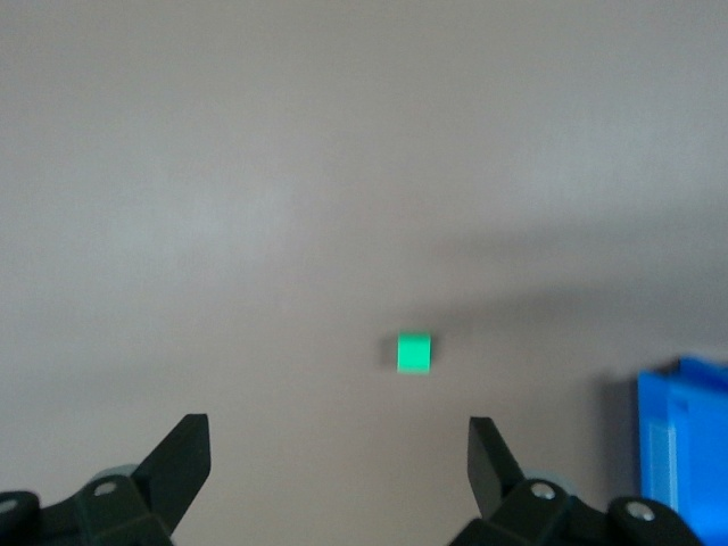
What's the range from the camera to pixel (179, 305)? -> 0.501 meters
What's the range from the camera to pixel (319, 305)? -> 0.503 meters
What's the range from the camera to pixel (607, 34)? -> 0.476 meters
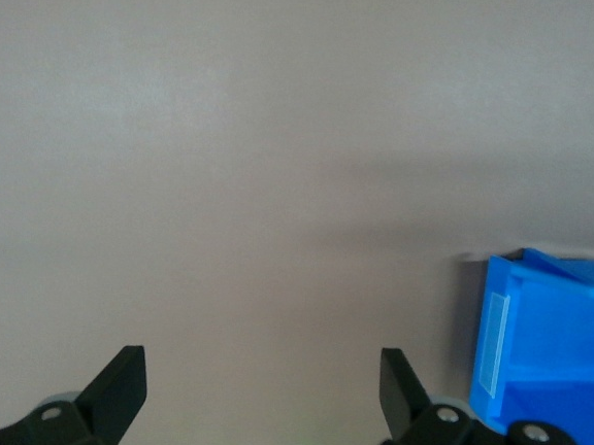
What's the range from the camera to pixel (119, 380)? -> 0.127 meters
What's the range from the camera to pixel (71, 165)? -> 0.533 meters
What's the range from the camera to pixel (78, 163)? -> 0.533 meters
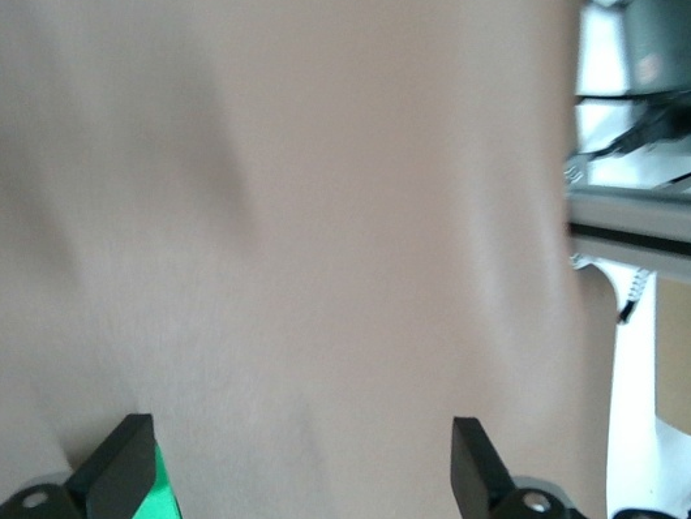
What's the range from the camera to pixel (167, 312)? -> 0.236 meters
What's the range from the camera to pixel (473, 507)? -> 0.125 meters
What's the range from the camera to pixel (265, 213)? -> 0.249 meters
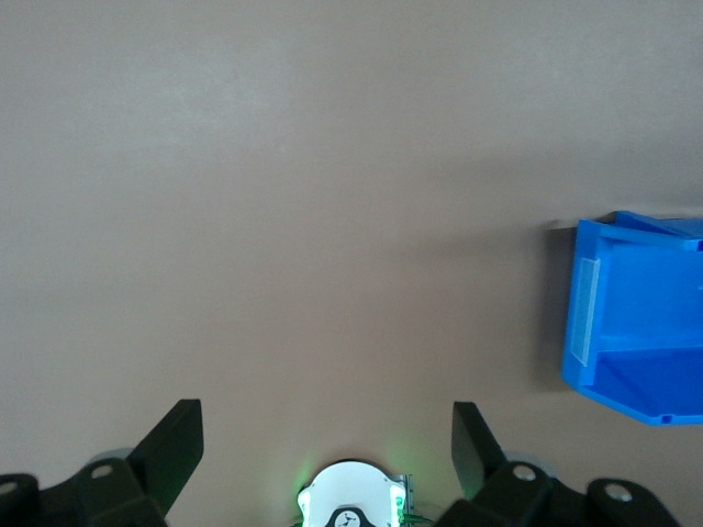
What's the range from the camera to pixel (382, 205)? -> 0.583 meters
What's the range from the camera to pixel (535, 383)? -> 0.658 meters
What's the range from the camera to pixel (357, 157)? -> 0.566 meters
